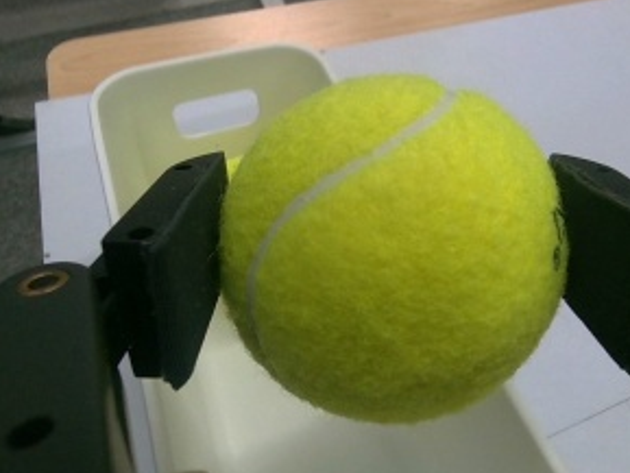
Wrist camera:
The true width of the tennis ball seen at (395, 249) is 6.6 cm.
The tennis ball seen at (395, 249) sits 7.6 cm from the camera.
